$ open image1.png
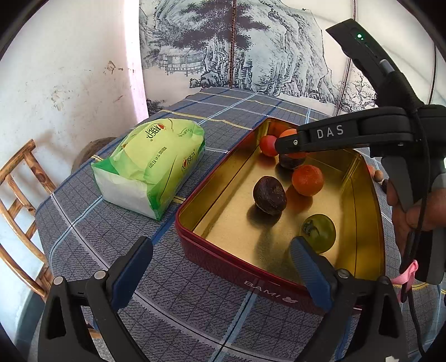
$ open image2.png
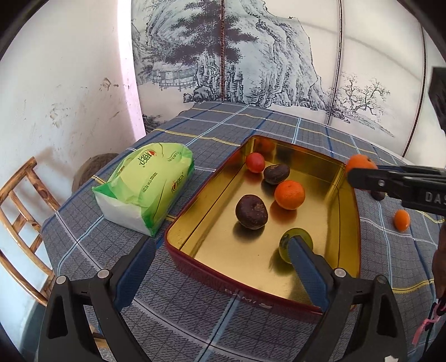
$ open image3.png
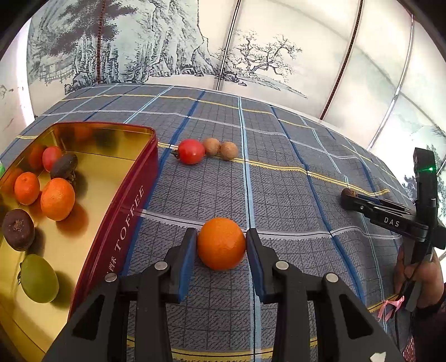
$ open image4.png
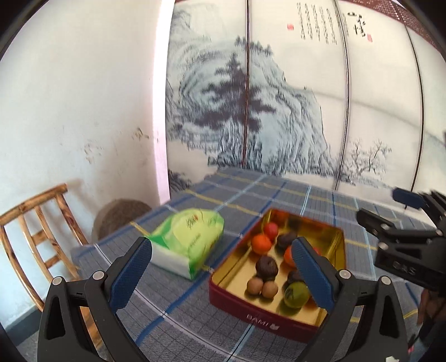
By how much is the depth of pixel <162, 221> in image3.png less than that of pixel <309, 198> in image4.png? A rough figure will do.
16 in
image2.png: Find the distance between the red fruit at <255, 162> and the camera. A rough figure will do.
approximately 10 in
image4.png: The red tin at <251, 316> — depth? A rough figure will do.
approximately 6 in
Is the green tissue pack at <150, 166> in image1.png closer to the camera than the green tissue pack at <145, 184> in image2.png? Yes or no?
yes
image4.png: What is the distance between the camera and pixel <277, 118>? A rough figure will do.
approximately 29 in
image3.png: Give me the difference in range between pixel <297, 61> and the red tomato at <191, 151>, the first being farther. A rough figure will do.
approximately 12 in
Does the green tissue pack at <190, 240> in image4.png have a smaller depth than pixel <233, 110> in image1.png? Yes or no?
yes
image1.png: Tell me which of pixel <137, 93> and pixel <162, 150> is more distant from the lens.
pixel <137, 93>
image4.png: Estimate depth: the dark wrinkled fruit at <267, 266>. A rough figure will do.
approximately 9 in
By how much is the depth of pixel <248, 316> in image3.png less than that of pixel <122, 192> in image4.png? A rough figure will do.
31 in
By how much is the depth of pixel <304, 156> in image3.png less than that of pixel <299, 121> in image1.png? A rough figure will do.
5 in
